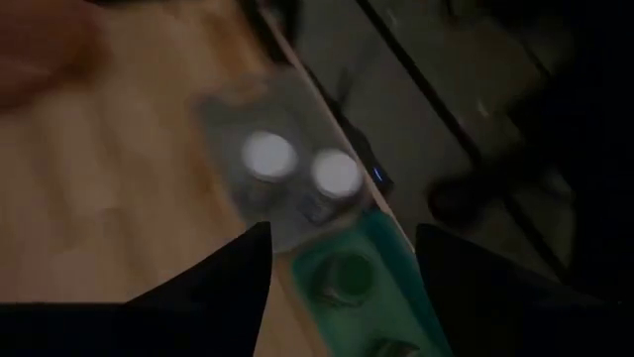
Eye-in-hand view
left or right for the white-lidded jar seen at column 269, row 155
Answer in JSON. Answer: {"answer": "left"}
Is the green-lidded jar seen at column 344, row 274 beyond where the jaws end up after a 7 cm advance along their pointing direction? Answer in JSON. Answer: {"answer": true}
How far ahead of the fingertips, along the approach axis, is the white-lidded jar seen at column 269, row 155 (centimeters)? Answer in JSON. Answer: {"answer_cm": 20.5}
